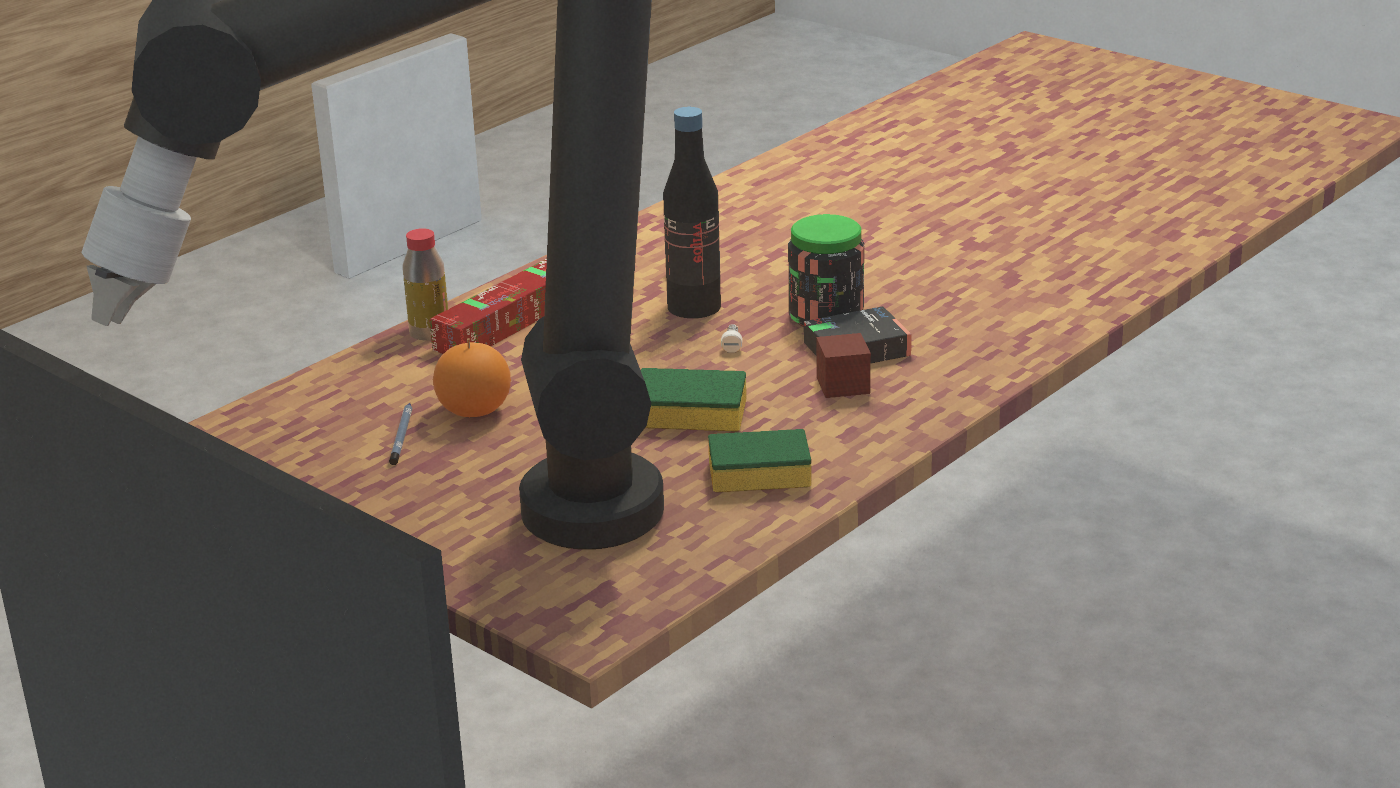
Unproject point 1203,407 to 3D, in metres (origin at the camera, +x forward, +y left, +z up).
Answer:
(3.862, -0.933, -0.025)

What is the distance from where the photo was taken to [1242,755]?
9.744ft

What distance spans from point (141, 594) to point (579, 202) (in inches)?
20.35

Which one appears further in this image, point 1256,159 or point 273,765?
point 1256,159

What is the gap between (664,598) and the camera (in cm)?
182.4

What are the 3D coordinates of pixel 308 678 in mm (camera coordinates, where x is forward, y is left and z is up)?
(1681, 316, -229)

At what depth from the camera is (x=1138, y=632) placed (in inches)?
127.59

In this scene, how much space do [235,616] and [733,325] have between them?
0.72 m

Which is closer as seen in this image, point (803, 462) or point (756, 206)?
point (803, 462)

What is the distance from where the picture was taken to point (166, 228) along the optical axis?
5.665 ft

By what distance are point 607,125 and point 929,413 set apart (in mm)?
538

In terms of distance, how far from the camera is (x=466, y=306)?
2258mm

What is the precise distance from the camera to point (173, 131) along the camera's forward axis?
1.70 metres

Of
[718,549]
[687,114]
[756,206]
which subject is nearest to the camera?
[718,549]

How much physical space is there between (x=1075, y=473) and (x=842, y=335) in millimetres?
1609

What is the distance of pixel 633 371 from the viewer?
5.994ft

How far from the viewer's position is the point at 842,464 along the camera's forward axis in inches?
79.43
